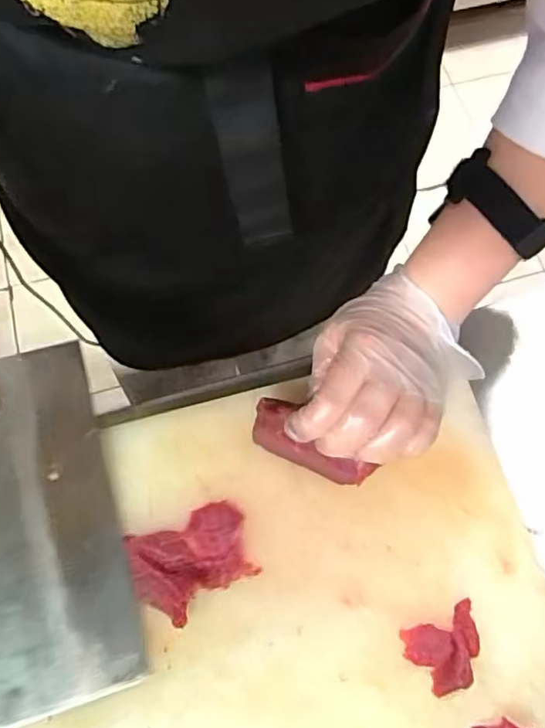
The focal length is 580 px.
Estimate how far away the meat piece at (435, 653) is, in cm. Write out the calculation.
Opposite edges: (404, 657), (475, 621)
Actual span ≈ 4.4 cm
Span in pixels = √((475 - 404)² + (657 - 621)²) = 80 px
Distance from the camera = focal length · actual span / span in pixels = 580 · 4.4 / 80 = 31.9 cm
